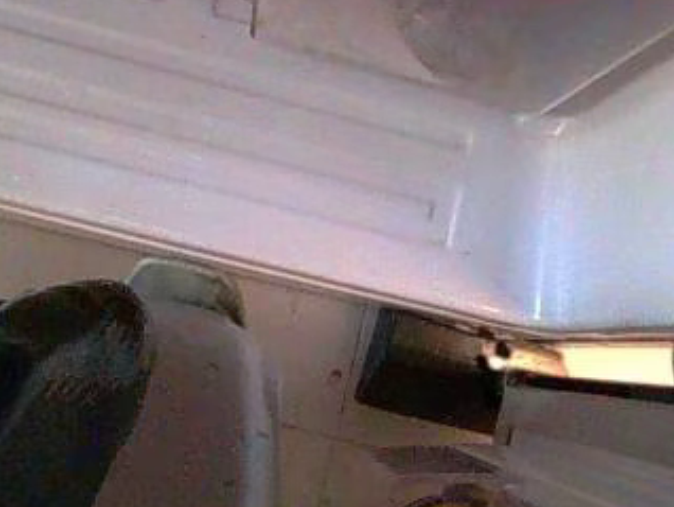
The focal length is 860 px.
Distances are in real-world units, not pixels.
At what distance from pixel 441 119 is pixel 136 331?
0.42 m

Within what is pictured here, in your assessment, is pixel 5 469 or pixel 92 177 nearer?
pixel 5 469

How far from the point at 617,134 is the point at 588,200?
0.04 m

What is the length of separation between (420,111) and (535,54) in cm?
8.8

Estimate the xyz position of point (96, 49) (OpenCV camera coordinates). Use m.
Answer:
(-0.133, -0.113, 0.472)

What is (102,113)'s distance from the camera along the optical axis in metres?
0.47

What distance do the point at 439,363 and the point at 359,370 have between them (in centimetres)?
6.1

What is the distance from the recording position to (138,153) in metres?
0.47

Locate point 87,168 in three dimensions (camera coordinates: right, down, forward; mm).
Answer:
(-137, -47, 469)

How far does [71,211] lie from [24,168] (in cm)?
3.4

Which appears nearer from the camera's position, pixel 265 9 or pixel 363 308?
pixel 265 9

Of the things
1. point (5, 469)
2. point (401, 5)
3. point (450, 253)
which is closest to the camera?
point (5, 469)

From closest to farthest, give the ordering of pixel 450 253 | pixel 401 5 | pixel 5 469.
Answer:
pixel 5 469 < pixel 401 5 < pixel 450 253

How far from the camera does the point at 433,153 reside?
49.8 cm

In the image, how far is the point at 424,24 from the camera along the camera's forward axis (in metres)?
0.43

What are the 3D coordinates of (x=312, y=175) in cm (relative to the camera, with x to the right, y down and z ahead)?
(-1.4, -4.5, 48.8)

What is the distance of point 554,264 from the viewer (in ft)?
1.62

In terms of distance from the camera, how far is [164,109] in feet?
1.56

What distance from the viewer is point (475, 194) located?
0.50 m

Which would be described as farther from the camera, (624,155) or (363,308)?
(363,308)

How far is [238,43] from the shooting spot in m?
0.48

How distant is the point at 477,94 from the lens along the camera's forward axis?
49.0cm

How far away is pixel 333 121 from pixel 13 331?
423mm
